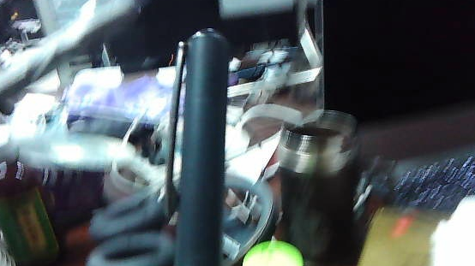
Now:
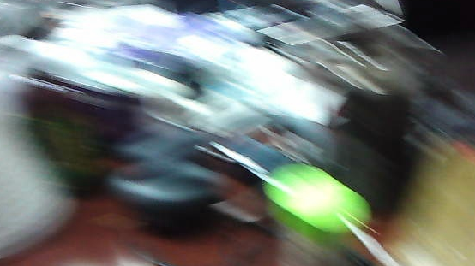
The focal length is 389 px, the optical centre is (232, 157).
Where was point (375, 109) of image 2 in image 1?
[318, 182]
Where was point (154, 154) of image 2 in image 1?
[121, 228]
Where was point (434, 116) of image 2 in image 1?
[367, 184]
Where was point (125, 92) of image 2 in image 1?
[87, 168]
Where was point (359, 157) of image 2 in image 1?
[310, 221]
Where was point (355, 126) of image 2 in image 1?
[303, 195]
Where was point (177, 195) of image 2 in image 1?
out of view
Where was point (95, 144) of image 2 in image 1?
[61, 223]
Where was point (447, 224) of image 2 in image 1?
out of view
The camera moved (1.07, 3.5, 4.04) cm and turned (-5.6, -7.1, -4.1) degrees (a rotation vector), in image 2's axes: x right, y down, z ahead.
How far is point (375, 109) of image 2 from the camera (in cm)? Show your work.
Same point in image 1: (318, 182)
Lens distortion: small
Without the rotation = (318, 182) rotated by (5.6, 7.1, 4.1) degrees = (369, 152)
Disparity in y = 152 − 109 = 43 px
Pixels from centre = 152 − 157 = -5 px
Depth = (focal length × move down − pixels from centre × move ahead) / disparity = (389 × 3.5 − (-5) × 4.04) / 43 = (1361.5 − (-20.2)) / 43 = 1381.7 / 43 = 32.1 cm
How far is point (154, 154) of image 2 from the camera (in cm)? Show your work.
Same point in image 1: (121, 228)
Lens distortion: small
Without the rotation = (121, 228) rotated by (5.6, 7.1, 4.1) degrees = (169, 182)
Disparity in y = 182 − 154 = 28 px
Pixels from centre = 182 − 157 = 25 px
Depth = (focal length × move down − pixels from centre × move ahead) / disparity = (389 × 3.5 − 25 × 4.04) / 28 = (1361.5 − 101) / 28 = 1260.5 / 28 = 45.0 cm
